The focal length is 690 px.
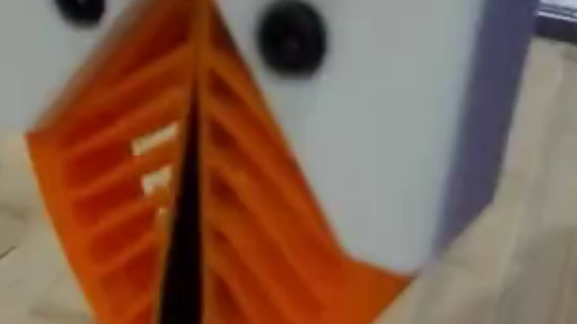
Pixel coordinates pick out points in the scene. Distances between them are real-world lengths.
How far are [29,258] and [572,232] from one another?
364mm

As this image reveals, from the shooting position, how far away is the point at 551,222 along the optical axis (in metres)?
0.491

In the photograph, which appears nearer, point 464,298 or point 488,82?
point 488,82

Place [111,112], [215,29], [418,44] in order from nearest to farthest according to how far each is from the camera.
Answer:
[418,44], [215,29], [111,112]

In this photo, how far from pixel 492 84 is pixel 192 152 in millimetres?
58

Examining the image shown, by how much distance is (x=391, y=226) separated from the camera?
10.4 cm

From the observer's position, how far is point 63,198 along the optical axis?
0.147 metres

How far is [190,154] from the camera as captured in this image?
133 mm

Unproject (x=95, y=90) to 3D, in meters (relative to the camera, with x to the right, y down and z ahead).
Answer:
(-0.038, -0.014, 0.138)

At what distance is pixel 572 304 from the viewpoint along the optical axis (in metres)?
0.418

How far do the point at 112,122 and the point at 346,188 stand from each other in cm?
5.8

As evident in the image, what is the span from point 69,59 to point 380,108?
6.4 cm

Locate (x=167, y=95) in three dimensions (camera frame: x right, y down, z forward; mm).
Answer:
(-23, -12, 134)

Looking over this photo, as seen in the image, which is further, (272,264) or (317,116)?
(272,264)

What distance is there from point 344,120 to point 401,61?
1.2cm

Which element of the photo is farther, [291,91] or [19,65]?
[19,65]

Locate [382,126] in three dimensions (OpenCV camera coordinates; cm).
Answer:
(1.4, -0.5, 10.0)

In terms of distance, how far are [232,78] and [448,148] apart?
0.135 feet

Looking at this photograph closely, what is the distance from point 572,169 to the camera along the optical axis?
1.822 feet

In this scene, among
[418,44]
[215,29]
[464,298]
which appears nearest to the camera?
[418,44]

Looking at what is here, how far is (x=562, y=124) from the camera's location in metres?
0.623

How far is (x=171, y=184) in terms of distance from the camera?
0.136 m

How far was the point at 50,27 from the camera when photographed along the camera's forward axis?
0.132 meters
